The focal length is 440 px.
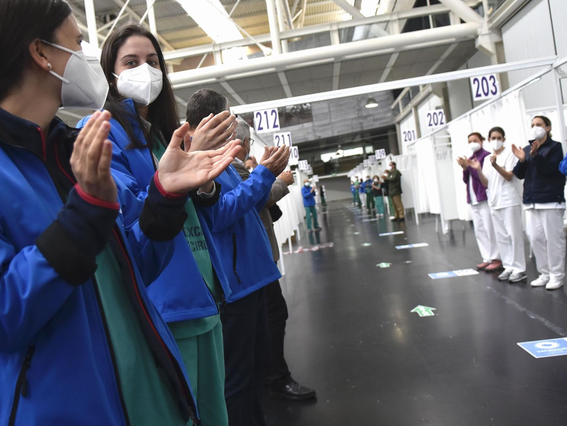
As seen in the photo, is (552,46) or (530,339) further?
(552,46)

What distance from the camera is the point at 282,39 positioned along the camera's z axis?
11485 millimetres

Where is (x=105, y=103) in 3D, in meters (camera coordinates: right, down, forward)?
(-0.56, -0.34, 1.40)

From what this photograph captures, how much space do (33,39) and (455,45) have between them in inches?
507

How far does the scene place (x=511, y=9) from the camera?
32.4 ft

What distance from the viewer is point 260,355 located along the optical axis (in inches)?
80.8

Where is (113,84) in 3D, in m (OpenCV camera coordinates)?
(-0.58, -0.44, 1.52)

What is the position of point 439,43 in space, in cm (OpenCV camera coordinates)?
(395, -427, 1121)

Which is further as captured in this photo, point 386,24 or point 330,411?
point 386,24

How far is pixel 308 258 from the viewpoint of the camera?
30.8 feet

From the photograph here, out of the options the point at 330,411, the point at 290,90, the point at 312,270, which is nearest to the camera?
the point at 330,411

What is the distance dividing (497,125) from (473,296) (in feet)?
11.7

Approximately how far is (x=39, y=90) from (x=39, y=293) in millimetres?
433

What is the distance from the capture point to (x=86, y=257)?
767 millimetres

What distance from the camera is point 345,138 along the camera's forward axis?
34509 mm

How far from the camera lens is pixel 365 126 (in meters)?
27.5

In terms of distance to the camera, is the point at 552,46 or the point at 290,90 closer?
the point at 552,46

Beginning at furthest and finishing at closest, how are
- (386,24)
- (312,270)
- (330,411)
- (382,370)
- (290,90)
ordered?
(290,90), (386,24), (312,270), (382,370), (330,411)

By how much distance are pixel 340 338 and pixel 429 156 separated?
8.72 m

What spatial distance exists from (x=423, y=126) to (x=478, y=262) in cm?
1562

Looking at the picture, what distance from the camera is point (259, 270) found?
2.01 meters

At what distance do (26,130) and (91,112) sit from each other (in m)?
6.98

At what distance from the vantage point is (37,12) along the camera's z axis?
2.82ft
